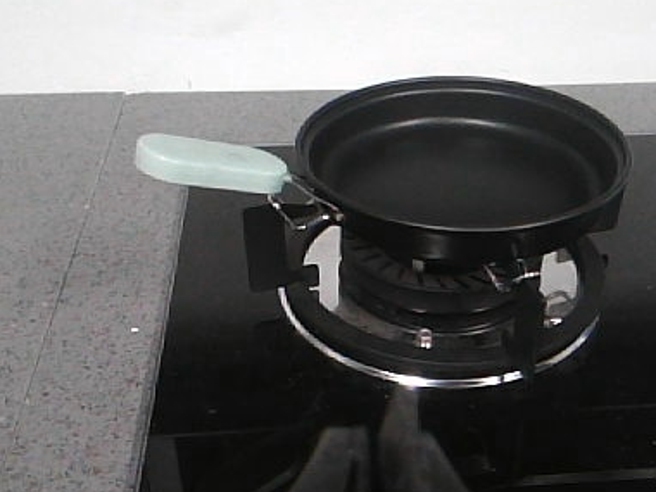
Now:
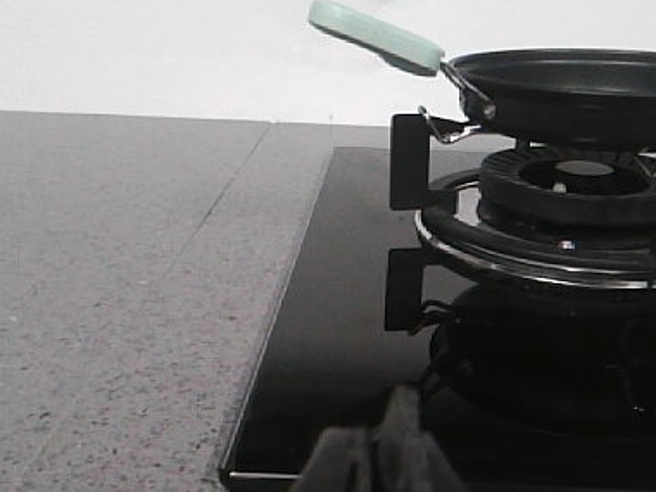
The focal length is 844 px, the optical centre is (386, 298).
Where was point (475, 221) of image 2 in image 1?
[337, 299]
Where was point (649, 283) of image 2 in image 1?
[502, 378]
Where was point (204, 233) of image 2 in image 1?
[61, 323]
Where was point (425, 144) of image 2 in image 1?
[278, 232]
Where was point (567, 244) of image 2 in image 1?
[424, 336]
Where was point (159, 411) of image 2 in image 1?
out of view
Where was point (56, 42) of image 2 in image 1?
out of view
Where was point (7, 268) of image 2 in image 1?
out of view
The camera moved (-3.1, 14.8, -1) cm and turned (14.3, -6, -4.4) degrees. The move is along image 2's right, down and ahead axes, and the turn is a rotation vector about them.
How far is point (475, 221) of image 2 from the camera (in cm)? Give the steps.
Same point in image 1: (337, 299)
Lens distortion: small
Corrected for the turn = (337, 299) rotated by (-14.3, 6, 4.4) degrees = (417, 514)
Shift in y = 514 − 221 = 293 px
Pixels from centre = 514 − 298 = 216 px
Depth = (focal length × move down − pixels from centre × move ahead) ÷ shift = (844 × 14.8 − 216 × (-1)) ÷ 293 = (12491.2 − (-216)) ÷ 293 = 12707.2 ÷ 293 = 43.4 cm
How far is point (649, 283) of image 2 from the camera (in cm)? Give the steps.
Same point in image 1: (502, 378)
Lens distortion: small
Corrected for the turn = (502, 378) rotated by (-14.3, 6, 4.4) degrees = (588, 618)
Shift in y = 618 − 283 = 335 px
Pixels from centre = 618 − 298 = 320 px
Depth = (focal length × move down − pixels from centre × move ahead) ÷ shift = (844 × 14.8 − 320 × (-1)) ÷ 335 = (12491.2 − (-320)) ÷ 335 = 12811.2 ÷ 335 = 38.2 cm
